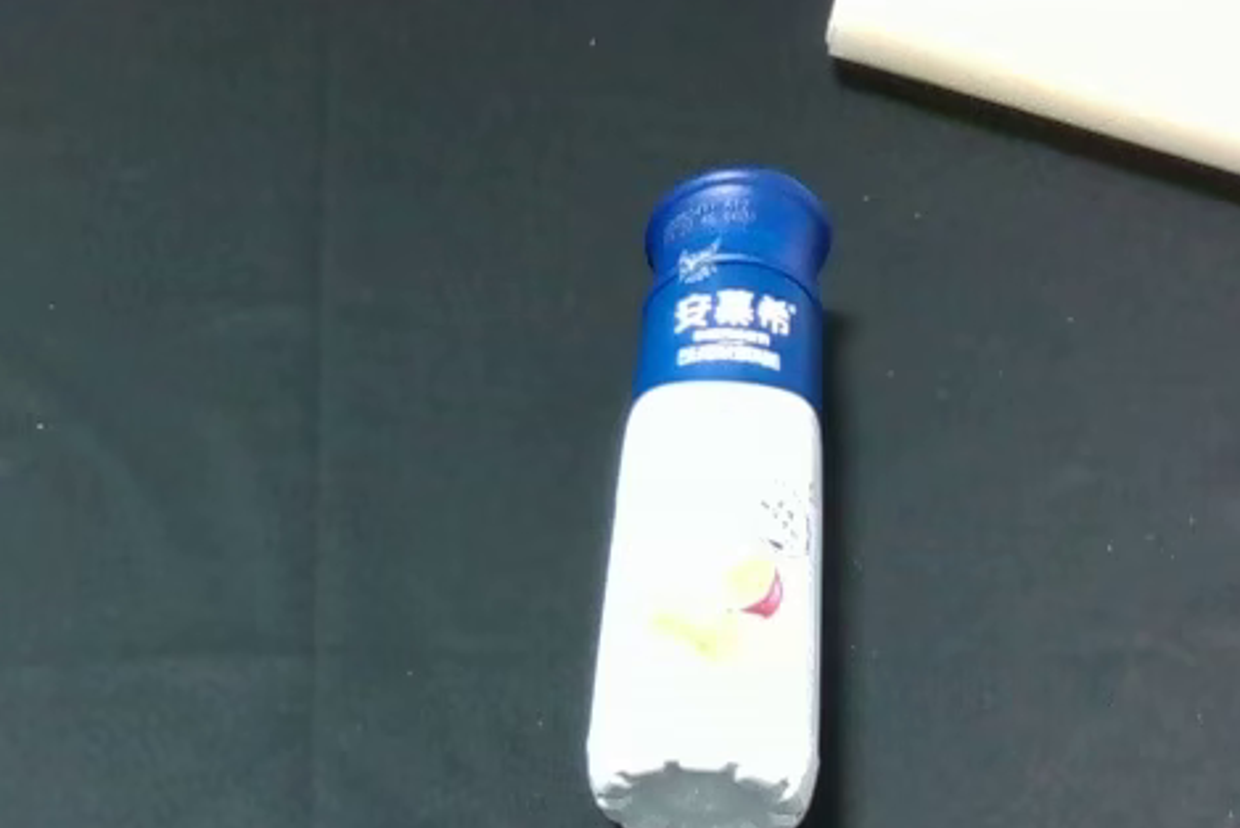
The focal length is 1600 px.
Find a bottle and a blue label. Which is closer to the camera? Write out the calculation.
Bottle: at (704, 691), depth ≈ 34.1 cm
Blue label: at (723, 321), depth ≈ 39.7 cm
Comparison: 34.1 < 39.7
Closer to the camera: bottle
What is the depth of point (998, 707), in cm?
38.8
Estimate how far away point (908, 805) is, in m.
0.376
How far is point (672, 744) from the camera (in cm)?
33.8
